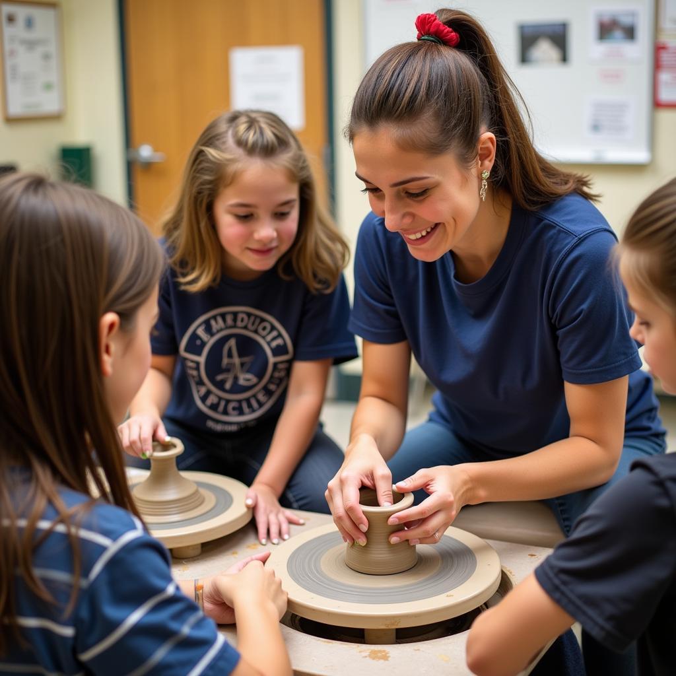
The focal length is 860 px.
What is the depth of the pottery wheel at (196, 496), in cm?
156.9
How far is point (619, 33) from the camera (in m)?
3.617
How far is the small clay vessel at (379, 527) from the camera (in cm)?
131.4
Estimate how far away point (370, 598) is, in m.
1.286
